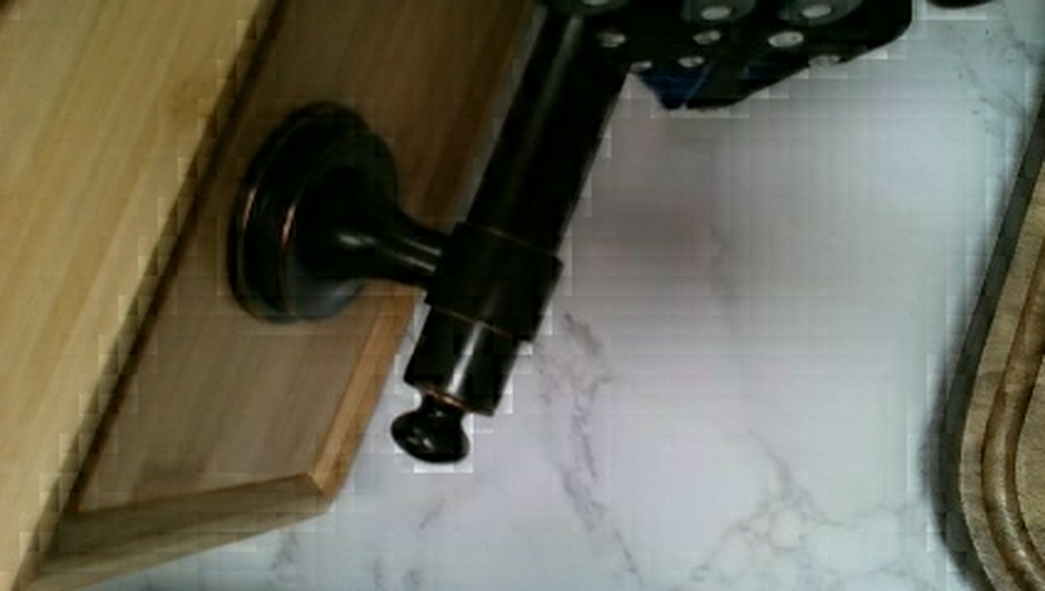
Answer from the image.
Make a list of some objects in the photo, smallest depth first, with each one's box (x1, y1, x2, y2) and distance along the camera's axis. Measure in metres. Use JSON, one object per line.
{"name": "black metal holder", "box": [229, 0, 909, 463], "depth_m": 0.151}
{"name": "brown wooden tray", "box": [941, 108, 1045, 591], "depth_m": 0.201}

